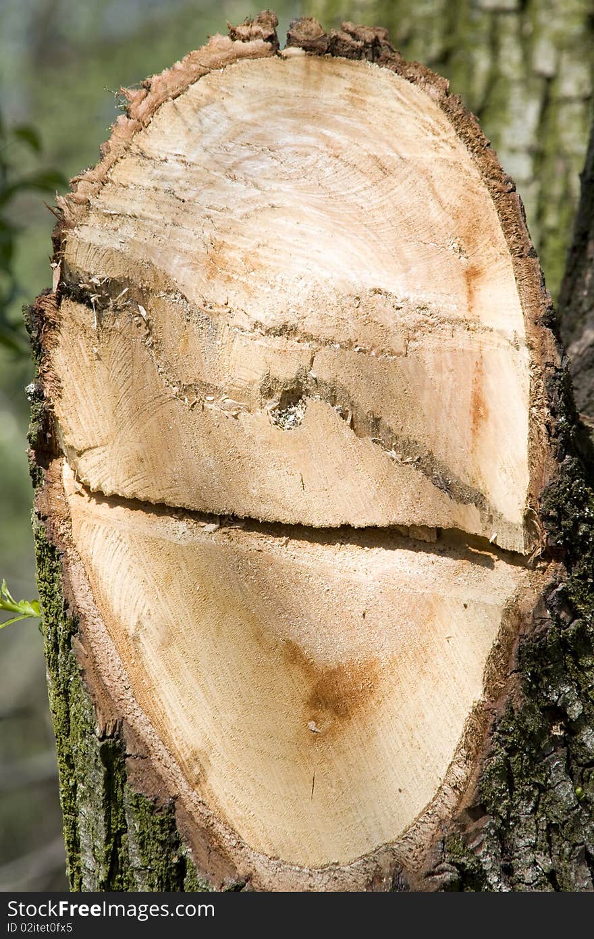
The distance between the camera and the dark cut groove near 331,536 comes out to 41.5 cm.
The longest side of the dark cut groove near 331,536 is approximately 19.0 cm.
